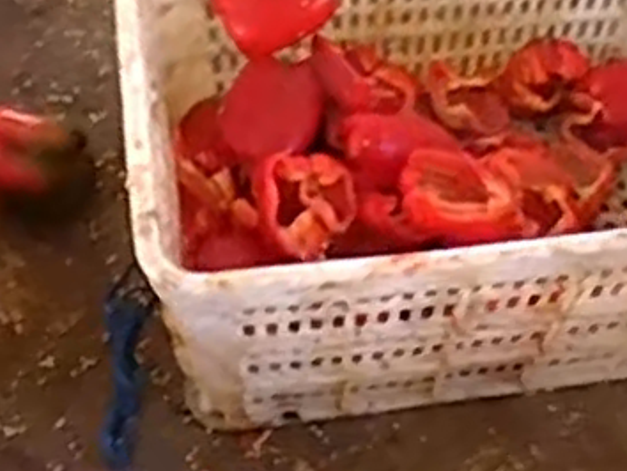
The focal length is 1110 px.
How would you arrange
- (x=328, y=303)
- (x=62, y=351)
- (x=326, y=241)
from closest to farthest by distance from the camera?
(x=328, y=303) → (x=326, y=241) → (x=62, y=351)

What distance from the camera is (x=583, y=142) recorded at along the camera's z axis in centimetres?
105.3

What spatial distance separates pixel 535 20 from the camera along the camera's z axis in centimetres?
104.9

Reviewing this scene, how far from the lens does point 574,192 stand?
1.048 metres

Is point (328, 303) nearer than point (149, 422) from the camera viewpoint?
Yes

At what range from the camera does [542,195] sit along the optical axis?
0.995 meters

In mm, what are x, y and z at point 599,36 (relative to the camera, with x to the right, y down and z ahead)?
(281, -196, 1073)

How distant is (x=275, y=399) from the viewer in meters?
0.935

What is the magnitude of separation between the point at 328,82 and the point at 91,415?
35.5 centimetres

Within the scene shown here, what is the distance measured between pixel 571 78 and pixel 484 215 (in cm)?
23.7

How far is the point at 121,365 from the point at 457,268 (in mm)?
376

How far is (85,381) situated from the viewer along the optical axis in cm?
98.1

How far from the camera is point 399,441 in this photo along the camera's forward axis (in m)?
0.962

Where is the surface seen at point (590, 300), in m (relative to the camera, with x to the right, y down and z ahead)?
(0.210, 0.049, 0.823)

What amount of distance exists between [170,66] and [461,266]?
0.415 metres

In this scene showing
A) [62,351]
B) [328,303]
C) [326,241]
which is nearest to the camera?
[328,303]

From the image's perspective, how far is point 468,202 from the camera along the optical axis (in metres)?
0.941

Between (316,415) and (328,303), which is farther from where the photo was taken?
(316,415)

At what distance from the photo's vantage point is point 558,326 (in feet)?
2.818

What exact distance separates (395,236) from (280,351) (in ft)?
0.483

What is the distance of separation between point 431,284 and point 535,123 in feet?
1.350

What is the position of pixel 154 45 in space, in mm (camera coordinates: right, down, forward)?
(-139, -168, 994)
